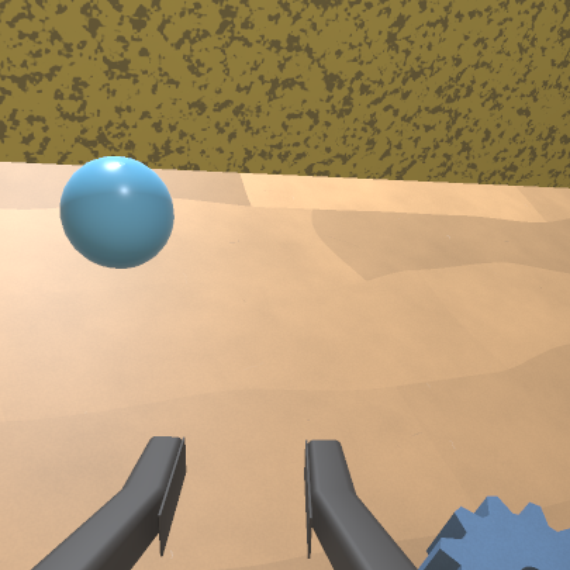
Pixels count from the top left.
In the wrist camera view, aligning the jaws with the ball at x=117, y=213 takes a move of 1.9 inches left and 2.3 inches up.
The distance from the fingertips to the spot at pixel x=245, y=258 is 4.8 inches.
Compared with the fingertips, the spot at pixel x=315, y=252 sits off to the side by 1.0 inches right.
Along the camera's viewing axis, the ball at x=117, y=213 is 8.9 inches out.
To be aimed dead at the spot at pixel x=315, y=252, I should move in my camera view up.
Projected onto the approach axis, the distance from the fingertips to the spot at pixel x=315, y=252 comes to 5.4 inches.
